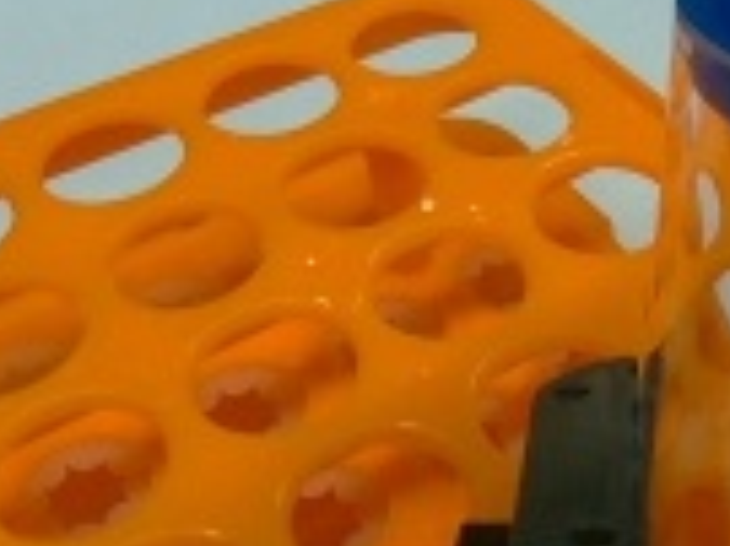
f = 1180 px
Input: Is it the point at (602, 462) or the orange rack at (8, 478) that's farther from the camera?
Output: the orange rack at (8, 478)
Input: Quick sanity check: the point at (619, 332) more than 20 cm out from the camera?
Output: nope
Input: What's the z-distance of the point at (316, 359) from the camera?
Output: 13.7 cm
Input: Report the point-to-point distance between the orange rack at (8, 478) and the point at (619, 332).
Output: 6.6 cm
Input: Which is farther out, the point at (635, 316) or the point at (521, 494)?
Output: the point at (635, 316)
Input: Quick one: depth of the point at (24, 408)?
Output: 13.4 cm
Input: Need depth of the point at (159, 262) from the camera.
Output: 15.1 cm
